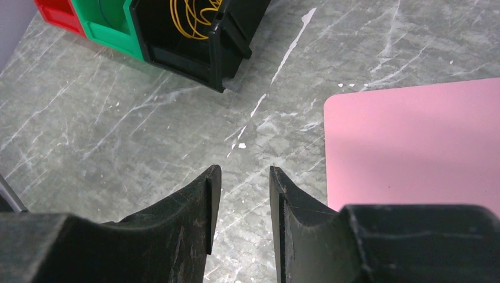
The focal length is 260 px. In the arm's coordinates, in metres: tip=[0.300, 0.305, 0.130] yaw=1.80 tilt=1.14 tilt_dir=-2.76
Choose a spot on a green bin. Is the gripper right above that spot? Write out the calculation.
Green bin: pixel (105, 17)
Going straight down, the gripper lands at: (288, 185)
Error right in the image: about -0.250 m
Error up in the image: about 0.241 m
Image right, in the arm's axes = (cos(yaw), sin(yaw)) = (cos(1.80), sin(1.80)) = (-0.227, 0.974)
Image up, in the arm's axes = (-sin(yaw), cos(yaw)) = (-0.974, -0.227)
Move = error right * image right + error up * image up = -0.250 * (-0.227, 0.974) + 0.241 * (-0.974, -0.227) = (-0.178, -0.298) m
New position = tip + move = (0.300, 0.305) + (-0.178, -0.298) = (0.122, 0.007) m
Distance to move = sqrt((-0.178)^2 + (-0.298)^2) = 0.347 m
Lined up (within 0.02 m)? 0.347 >= 0.02, so no
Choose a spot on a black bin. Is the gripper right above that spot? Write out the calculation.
Black bin: pixel (217, 61)
Going straight down, the gripper lands at: (288, 185)
Error right in the image: about -0.053 m
Error up in the image: about 0.117 m
Image right, in the arm's axes = (cos(yaw), sin(yaw)) = (cos(1.80), sin(1.80)) = (-0.227, 0.974)
Image up, in the arm's axes = (-sin(yaw), cos(yaw)) = (-0.974, -0.227)
Move = error right * image right + error up * image up = -0.053 * (-0.227, 0.974) + 0.117 * (-0.974, -0.227) = (-0.102, -0.078) m
New position = tip + move = (0.300, 0.305) + (-0.102, -0.078) = (0.198, 0.227) m
Distance to move = sqrt((-0.102)^2 + (-0.078)^2) = 0.128 m
Lined up (within 0.02 m)? 0.128 >= 0.02, so no
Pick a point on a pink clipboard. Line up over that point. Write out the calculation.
Pink clipboard: pixel (412, 137)
Going straight down, the gripper lands at: (288, 185)
Error right in the image: about 0.115 m
Error up in the image: about 0.040 m
Image right, in the arm's axes = (cos(yaw), sin(yaw)) = (cos(1.80), sin(1.80)) = (-0.227, 0.974)
Image up, in the arm's axes = (-sin(yaw), cos(yaw)) = (-0.974, -0.227)
Move = error right * image right + error up * image up = 0.115 * (-0.227, 0.974) + 0.040 * (-0.974, -0.227) = (-0.065, 0.103) m
New position = tip + move = (0.300, 0.305) + (-0.065, 0.103) = (0.235, 0.408) m
Distance to move = sqrt((-0.065)^2 + 0.103^2) = 0.122 m
Lined up before moving (within 0.02 m)? 0.122 >= 0.02, so no
